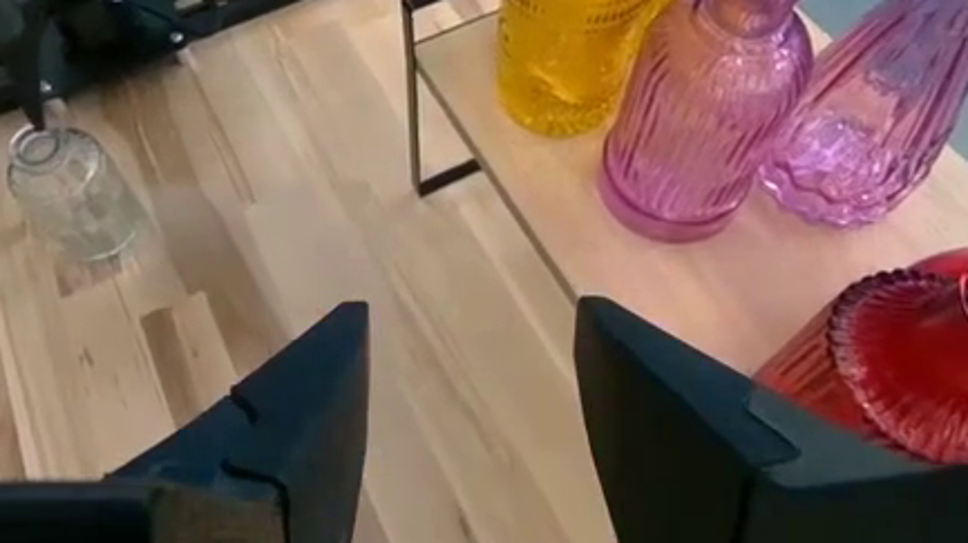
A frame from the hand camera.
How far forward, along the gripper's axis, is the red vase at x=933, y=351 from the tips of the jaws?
roughly 0.064 m

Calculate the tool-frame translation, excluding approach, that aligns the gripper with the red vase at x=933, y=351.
right by 0.124 m; down by 0.044 m

